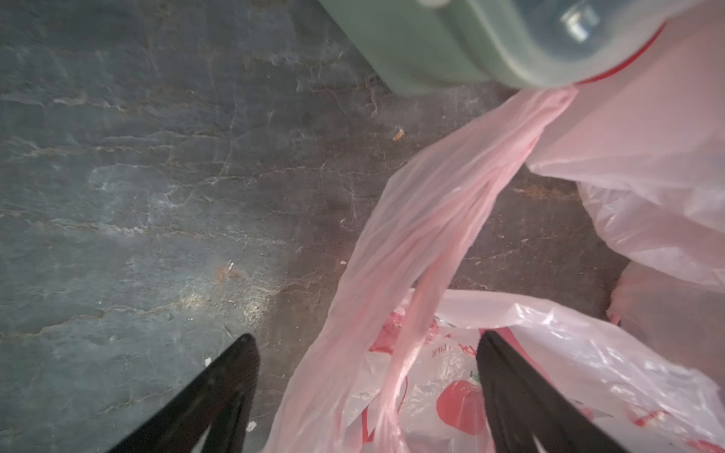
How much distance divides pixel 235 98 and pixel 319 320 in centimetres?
14.2

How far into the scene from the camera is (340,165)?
0.16 m

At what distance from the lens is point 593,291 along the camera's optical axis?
24.8 centimetres

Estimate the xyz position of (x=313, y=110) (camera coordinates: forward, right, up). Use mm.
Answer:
(152, -32, 61)

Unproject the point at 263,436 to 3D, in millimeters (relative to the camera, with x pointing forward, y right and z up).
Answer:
(186, -76, -149)

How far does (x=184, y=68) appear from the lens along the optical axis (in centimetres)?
13.3

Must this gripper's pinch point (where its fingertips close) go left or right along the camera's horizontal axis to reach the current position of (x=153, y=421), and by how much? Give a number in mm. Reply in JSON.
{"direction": "left", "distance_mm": 51}

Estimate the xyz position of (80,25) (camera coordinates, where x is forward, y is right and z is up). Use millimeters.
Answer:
(120, -135, 86)

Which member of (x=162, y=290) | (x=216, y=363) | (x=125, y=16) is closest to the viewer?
(x=216, y=363)

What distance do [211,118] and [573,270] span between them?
1.017 ft

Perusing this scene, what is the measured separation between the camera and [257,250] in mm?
160

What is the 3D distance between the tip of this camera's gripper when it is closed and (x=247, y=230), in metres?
0.10

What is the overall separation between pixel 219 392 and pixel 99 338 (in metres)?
0.14

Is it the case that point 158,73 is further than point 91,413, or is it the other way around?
point 91,413

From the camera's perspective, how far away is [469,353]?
219 millimetres

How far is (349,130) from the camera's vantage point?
0.16 m

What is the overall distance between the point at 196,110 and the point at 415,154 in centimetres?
13.2

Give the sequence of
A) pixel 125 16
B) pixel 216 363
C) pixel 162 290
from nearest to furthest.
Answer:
pixel 216 363
pixel 125 16
pixel 162 290

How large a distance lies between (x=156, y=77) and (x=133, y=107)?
0.02 m

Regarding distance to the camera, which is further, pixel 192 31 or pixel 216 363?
pixel 192 31

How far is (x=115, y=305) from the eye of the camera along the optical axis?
14.6 cm

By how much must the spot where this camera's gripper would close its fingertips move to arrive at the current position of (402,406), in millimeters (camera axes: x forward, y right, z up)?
(114, 30, -94)

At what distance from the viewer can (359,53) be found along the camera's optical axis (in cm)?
15.3

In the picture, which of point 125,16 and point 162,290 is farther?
point 162,290

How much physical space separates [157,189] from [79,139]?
0.04 metres

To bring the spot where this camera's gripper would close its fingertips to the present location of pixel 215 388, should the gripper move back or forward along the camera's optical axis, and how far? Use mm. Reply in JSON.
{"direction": "back", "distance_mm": 23}

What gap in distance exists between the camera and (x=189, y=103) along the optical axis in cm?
13.6
